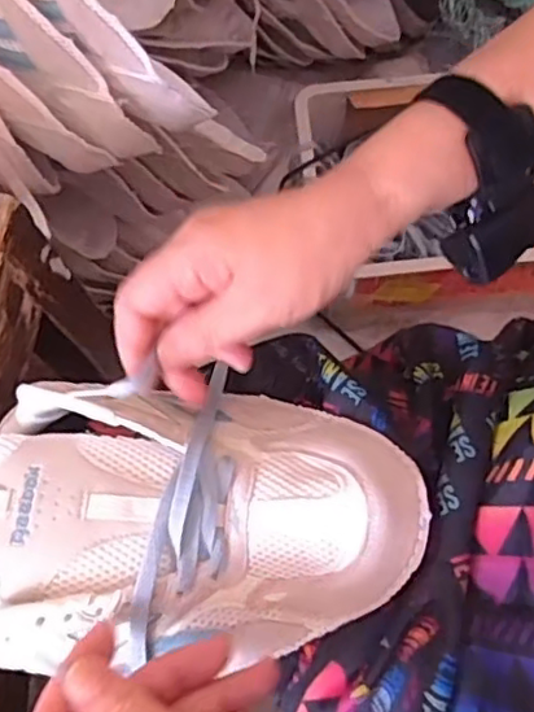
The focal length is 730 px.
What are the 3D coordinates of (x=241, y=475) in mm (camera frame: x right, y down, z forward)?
(-12, 56, 358)

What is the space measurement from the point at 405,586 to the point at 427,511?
3.6cm

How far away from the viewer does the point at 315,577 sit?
34.6cm

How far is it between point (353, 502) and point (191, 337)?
106 mm

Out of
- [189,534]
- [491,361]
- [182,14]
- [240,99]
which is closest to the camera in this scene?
[189,534]

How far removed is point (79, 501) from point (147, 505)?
0.030 meters

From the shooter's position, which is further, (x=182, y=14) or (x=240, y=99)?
(x=240, y=99)

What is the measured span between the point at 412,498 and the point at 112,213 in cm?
47.3

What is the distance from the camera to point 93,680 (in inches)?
11.82

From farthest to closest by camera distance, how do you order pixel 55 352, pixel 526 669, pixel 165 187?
pixel 165 187
pixel 55 352
pixel 526 669

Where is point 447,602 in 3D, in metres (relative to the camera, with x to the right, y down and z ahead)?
(0.082, 0.109, 0.339)

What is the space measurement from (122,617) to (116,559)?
2.6 cm

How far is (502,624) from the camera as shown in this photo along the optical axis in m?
0.331

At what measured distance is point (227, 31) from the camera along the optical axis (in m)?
0.800

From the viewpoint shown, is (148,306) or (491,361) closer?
(148,306)

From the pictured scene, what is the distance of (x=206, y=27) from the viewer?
786mm

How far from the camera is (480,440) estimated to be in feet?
1.199

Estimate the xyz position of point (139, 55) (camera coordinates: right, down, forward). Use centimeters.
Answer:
(-8.4, -19.8, 46.1)

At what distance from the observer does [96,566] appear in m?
0.338

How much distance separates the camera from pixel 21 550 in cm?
33.5

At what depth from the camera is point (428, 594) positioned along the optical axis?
34.2 cm

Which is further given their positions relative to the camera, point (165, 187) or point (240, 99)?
point (240, 99)

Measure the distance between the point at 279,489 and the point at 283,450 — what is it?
2.5 centimetres
